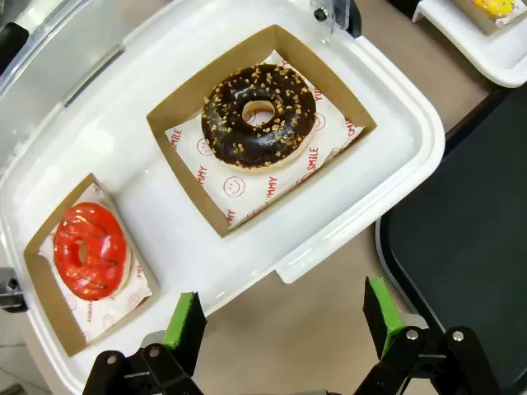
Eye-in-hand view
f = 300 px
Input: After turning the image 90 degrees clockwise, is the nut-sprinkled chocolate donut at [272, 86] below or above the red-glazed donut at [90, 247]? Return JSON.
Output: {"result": "below"}
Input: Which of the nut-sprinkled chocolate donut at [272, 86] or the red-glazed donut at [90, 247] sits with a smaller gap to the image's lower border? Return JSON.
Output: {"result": "the red-glazed donut"}
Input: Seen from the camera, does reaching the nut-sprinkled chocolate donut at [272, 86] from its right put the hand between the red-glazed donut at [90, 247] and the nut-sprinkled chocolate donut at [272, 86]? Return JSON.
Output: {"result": "no"}
